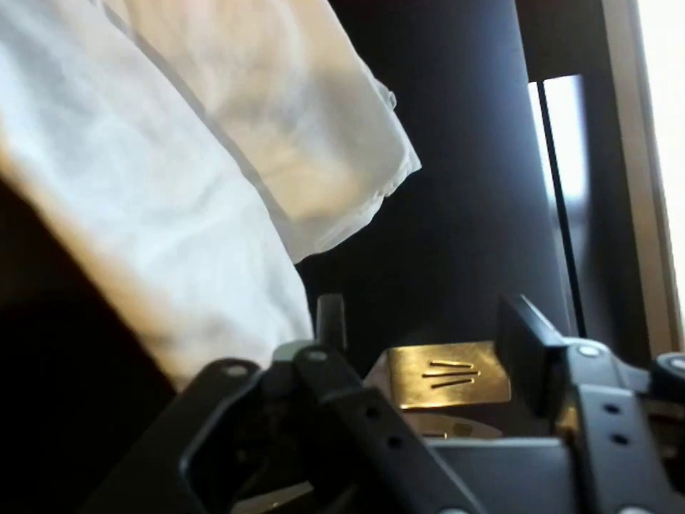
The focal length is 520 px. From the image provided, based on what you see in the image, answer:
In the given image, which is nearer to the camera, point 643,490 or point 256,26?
point 643,490

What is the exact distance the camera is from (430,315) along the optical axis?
0.45 m

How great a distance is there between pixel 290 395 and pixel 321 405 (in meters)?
0.02

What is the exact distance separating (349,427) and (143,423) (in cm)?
29.7

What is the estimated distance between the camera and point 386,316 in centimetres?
43.0

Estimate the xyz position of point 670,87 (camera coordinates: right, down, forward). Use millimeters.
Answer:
(604, -313, 985)

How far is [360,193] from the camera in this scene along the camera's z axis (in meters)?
0.40

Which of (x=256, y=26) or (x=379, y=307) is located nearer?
(x=256, y=26)

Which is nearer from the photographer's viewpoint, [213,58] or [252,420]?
[252,420]

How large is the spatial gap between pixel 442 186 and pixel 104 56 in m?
0.28

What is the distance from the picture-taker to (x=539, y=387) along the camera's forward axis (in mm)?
138

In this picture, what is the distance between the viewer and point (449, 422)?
0.45m

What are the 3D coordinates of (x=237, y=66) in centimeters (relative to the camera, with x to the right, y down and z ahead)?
(-7.0, -12.8, 35.1)

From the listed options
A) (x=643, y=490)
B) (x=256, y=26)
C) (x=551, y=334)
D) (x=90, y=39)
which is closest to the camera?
(x=643, y=490)

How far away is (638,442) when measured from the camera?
0.09 m

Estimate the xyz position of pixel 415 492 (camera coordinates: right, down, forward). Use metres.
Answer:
(0.010, 0.033, 0.074)

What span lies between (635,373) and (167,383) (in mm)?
300

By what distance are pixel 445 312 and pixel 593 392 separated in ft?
1.17

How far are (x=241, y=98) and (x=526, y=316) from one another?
0.887 ft

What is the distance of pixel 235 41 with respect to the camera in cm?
34.8

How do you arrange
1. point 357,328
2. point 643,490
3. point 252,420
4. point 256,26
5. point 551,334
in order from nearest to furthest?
point 643,490 → point 252,420 → point 551,334 → point 256,26 → point 357,328

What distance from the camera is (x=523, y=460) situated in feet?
0.30

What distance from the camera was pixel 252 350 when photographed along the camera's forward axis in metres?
0.29
